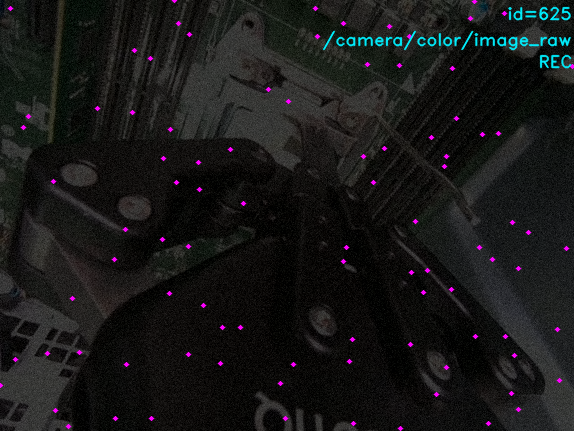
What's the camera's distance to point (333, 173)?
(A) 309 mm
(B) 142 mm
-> B
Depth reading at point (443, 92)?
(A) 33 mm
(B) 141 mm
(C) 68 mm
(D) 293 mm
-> B
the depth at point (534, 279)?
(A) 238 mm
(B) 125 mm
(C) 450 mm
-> B
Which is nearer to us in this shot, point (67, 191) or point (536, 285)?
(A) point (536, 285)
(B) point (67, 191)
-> B
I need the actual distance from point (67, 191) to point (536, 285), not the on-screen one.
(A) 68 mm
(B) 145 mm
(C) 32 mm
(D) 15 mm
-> B
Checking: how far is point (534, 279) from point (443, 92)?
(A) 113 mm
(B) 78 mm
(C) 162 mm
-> B
